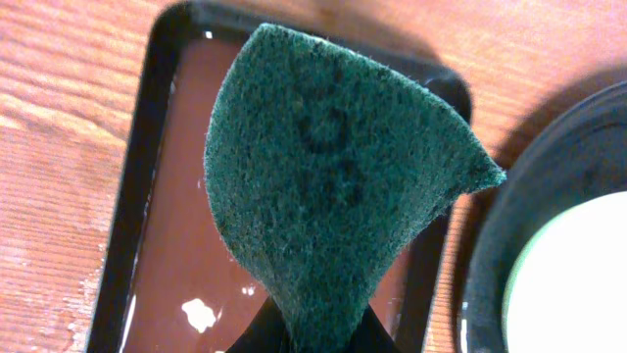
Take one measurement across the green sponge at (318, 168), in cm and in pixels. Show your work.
True size ~ 5.4 cm
Edge pixels: (234, 257), (405, 78)
Size in the image = sqrt((405 - 234)**2 + (257 - 78)**2) = 248 px
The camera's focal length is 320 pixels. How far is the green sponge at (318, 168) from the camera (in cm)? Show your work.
Distance = focal length * true size / size in the image = 320 * 5.4 / 248 = 7.0 cm
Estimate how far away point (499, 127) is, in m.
0.24
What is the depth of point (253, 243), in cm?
6.8
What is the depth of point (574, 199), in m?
0.25
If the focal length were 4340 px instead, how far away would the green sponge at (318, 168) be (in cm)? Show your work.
Distance = focal length * true size / size in the image = 4340 * 5.4 / 248 = 94.5 cm
